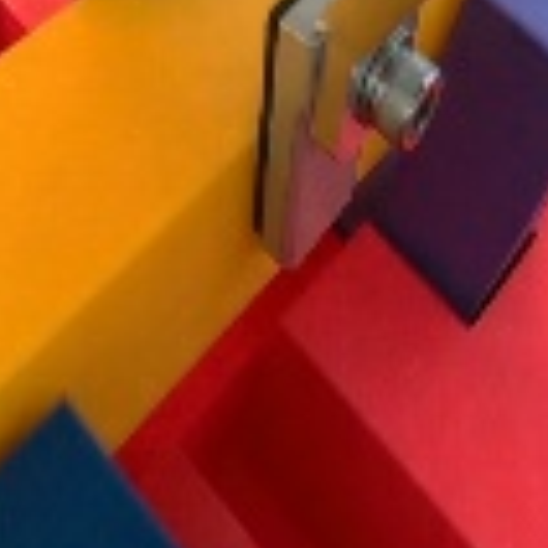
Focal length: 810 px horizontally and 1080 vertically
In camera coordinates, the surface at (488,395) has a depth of 18.9 centimetres.
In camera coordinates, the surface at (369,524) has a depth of 19.3 centimetres.
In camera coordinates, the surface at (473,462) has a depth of 18.0 centimetres.
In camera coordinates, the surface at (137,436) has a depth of 17.4 centimetres.
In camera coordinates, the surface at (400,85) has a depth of 10.9 centimetres.
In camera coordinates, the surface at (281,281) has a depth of 20.2 centimetres.
